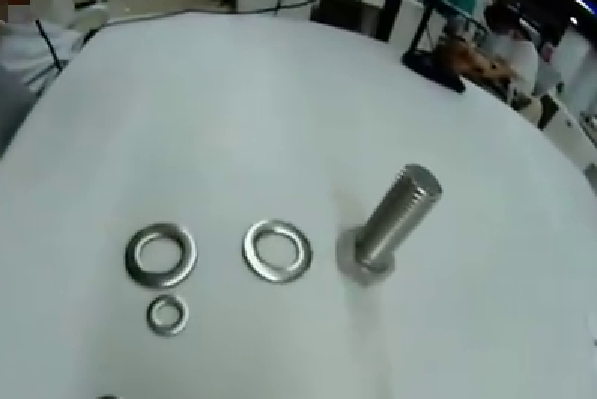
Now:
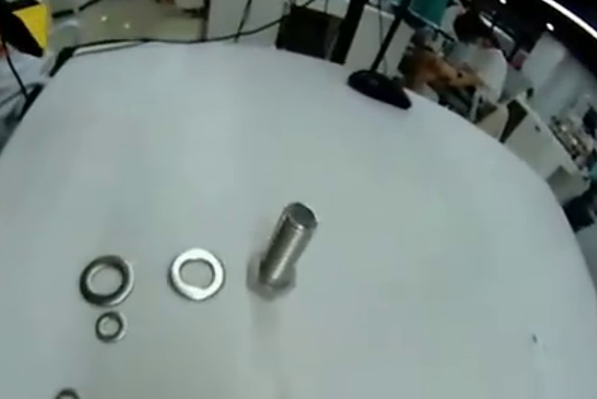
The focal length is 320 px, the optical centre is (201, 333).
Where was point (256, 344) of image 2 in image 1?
[351, 339]
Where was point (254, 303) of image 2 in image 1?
[348, 288]
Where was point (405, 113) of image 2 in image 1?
[460, 97]
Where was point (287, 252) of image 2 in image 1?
[396, 226]
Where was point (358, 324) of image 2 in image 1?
[454, 319]
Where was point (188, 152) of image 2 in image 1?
[250, 114]
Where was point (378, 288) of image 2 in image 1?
[468, 279]
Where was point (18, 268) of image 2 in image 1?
[46, 240]
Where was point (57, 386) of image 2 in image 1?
[95, 390]
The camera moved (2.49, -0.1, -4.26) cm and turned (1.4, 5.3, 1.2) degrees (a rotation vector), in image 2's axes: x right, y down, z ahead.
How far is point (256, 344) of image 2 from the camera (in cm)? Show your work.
Same point in image 1: (351, 339)
Lens distortion: too large to triangulate
Depth by eye ≈ 18.7 cm
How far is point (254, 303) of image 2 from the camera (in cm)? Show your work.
Same point in image 1: (348, 288)
Lens distortion: too large to triangulate
Depth by eye ≈ 19.5 cm
